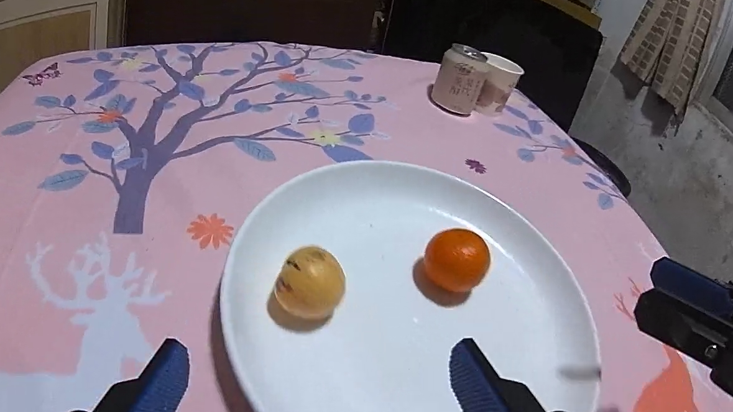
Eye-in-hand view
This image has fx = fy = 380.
The span of the pale yellow fruit @ x=311, y=276 from edge to edge is 37 mm.
From where the picture was taken, the can @ x=460, y=77 is about 453 mm away.
From the viewpoint of this photo, the pale yellow fruit @ x=311, y=276 is 203 mm away.
